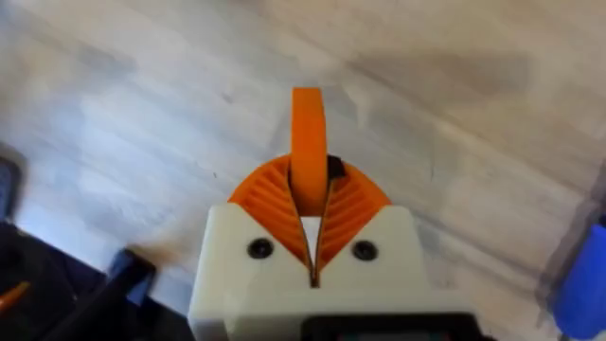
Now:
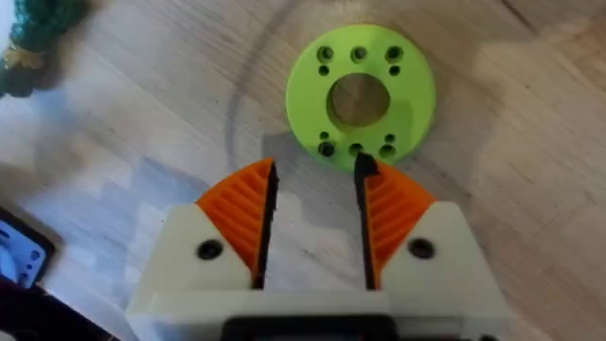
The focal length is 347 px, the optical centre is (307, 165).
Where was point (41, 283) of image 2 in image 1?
[11, 219]
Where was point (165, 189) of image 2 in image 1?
[105, 82]
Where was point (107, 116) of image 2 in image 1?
[53, 29]
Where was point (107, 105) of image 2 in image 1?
[52, 20]
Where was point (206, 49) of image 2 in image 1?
out of view
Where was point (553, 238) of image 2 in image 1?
[401, 35]
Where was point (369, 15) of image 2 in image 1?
out of view
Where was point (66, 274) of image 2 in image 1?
[33, 197]
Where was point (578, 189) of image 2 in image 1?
out of view
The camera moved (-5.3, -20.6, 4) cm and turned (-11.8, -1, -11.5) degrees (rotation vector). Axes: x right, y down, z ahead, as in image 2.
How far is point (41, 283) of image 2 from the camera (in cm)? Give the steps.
In image 1: (11, 219)
Lens distortion: small
Without the rotation = (11, 219) rotated by (11.8, 1, 11.5) degrees = (22, 88)
Parallax in y = 88 − 283 = -195 px
Pixels from centre = 88 − 165 = -77 px
Depth = (focal length × move down − pixels from centre × move ahead) ÷ parallax = (347 × (-20.6) − (-77) × 4) ÷ (-195) = (-7148.2 − (-308)) ÷ (-195) = -6840.2 ÷ (-195) = 35.1 cm
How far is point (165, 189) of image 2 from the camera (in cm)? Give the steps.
In image 1: (105, 82)
Lens distortion: small
Without the rotation = (105, 82) rotated by (11.8, 1, 11.5) degrees = (125, -40)
Parallax in y = -40 − 189 = -229 px
Pixels from centre = -40 − 165 = -205 px
Depth = (focal length × move down − pixels from centre × move ahead) ÷ parallax = (347 × (-20.6) − (-205) × 4) ÷ (-229) = (-7148.2 − (-820)) ÷ (-229) = -6328.2 ÷ (-229) = 27.6 cm
